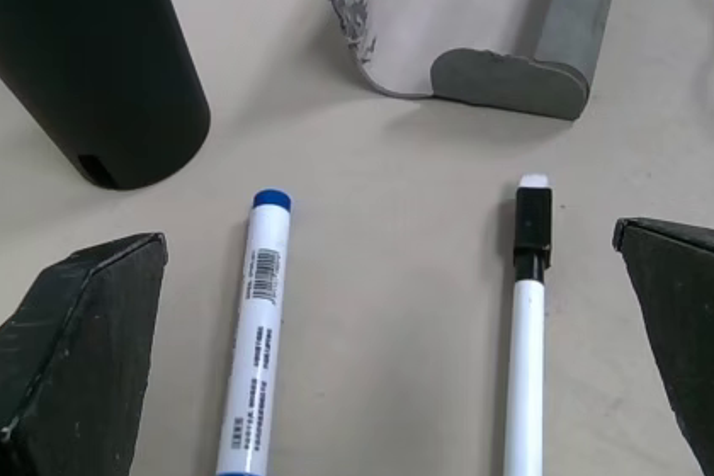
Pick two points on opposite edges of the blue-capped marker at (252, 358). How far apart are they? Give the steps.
True size ≈ 1.2 cm
Opposite edges: (234, 356), (277, 362)
Size in the image = √((277 − 234)² + (362 − 356)²) = 43 px
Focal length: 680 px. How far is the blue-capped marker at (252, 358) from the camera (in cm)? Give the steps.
Distance = focal length × true size / size in the image = 680 × 1.2 / 43 = 19.0 cm
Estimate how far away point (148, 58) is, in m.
0.216
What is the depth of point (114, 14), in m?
0.198
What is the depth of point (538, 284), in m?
0.186
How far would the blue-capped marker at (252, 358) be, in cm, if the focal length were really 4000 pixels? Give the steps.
Distance = focal length × true size / size in the image = 4000 × 1.2 / 43 = 111.6 cm
